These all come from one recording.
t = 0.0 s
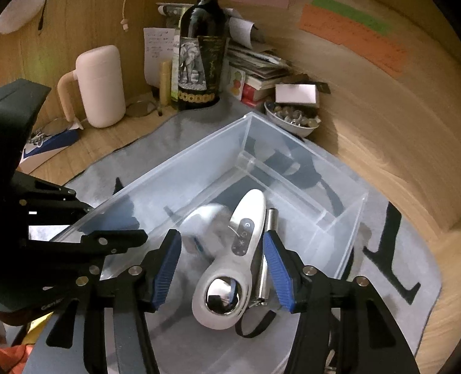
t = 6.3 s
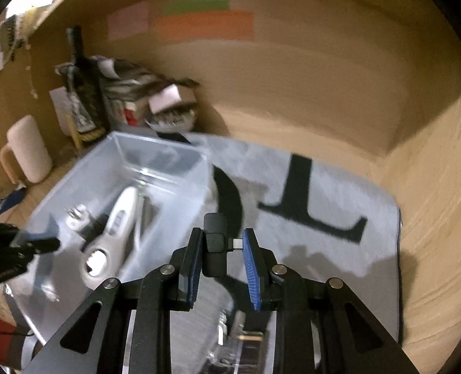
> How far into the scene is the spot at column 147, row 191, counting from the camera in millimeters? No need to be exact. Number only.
256
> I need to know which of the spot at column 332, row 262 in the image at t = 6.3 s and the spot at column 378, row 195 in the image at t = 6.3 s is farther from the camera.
spot at column 378, row 195 in the image at t = 6.3 s
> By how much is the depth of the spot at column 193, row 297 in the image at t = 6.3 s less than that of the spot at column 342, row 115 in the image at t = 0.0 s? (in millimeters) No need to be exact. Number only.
232
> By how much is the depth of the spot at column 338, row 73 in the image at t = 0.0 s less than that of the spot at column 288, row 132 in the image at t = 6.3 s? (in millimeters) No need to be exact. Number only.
104
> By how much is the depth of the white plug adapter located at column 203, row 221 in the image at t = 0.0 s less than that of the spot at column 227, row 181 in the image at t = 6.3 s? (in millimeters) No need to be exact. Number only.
89
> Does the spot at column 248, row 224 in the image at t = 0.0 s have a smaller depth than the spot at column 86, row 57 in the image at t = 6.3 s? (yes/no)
Yes.
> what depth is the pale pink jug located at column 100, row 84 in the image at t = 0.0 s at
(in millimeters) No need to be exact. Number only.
221
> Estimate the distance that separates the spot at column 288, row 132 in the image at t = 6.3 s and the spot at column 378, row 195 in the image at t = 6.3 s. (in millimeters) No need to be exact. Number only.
215
